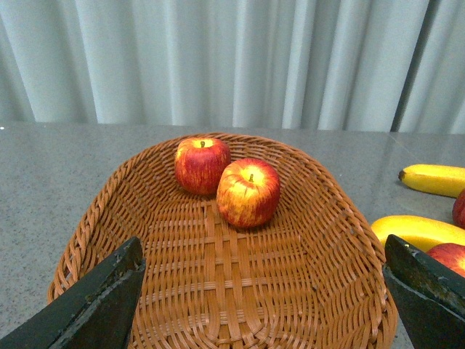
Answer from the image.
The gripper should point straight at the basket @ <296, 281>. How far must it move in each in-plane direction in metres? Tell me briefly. About 0.047m to the right and 0.141m down.
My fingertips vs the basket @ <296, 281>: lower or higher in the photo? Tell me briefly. The fingertips are higher in the photo.
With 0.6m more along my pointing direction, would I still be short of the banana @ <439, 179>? no
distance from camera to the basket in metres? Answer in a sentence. I'd say 0.257m.
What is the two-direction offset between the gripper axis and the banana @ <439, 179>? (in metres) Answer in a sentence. The gripper should go 0.278m to the right and 0.133m down.
